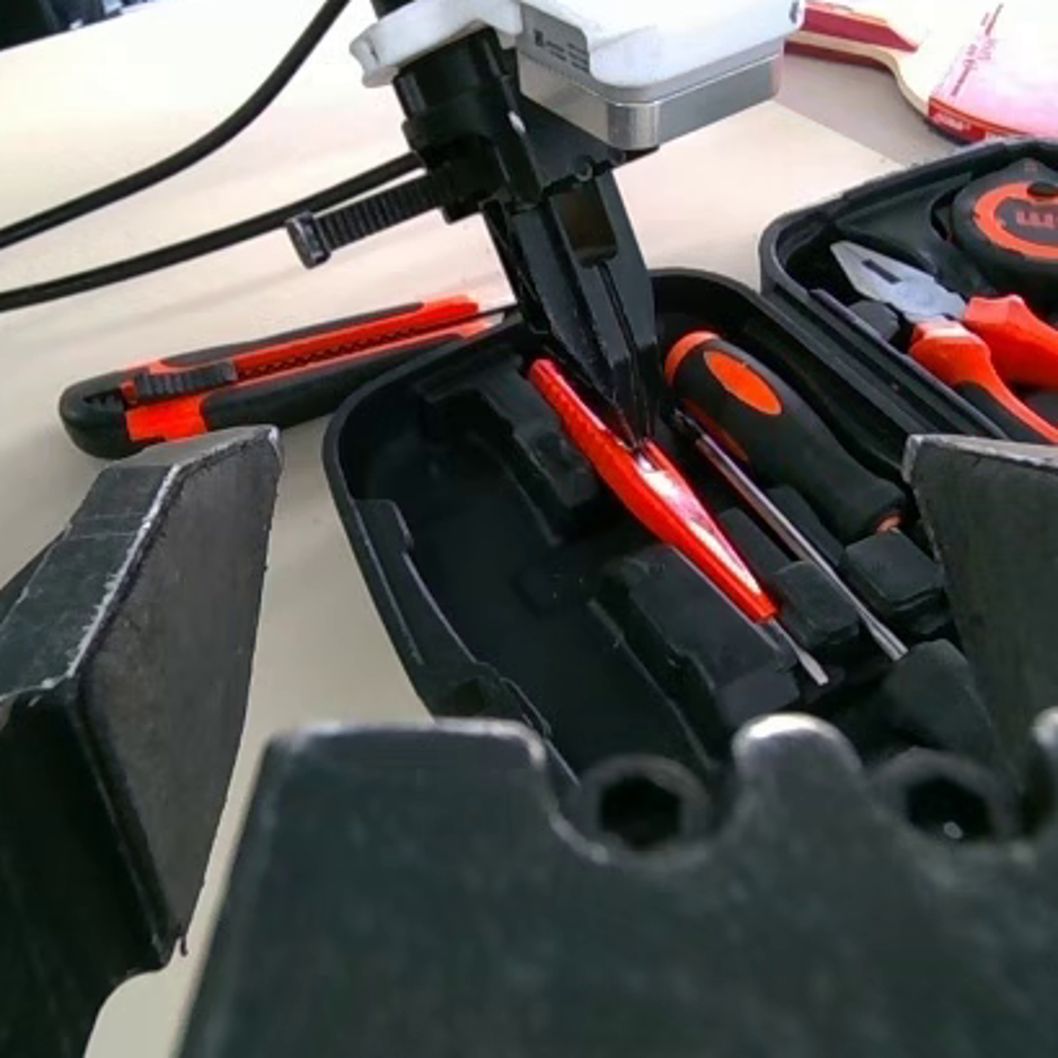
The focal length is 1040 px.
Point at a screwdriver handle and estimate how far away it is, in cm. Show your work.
Position in the image: (738, 399)
Edges: (752, 470), (811, 408)
Span in the image = sqrt((811 - 752)**2 + (470 - 408)**2) = 86 px
Actual span ~ 2.2 cm
Distance = focal length * actual span / span in the image = 1040 * 2.2 / 86 = 26.6 cm
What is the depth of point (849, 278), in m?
0.306
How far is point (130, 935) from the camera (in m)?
0.068
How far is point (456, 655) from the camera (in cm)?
22.6
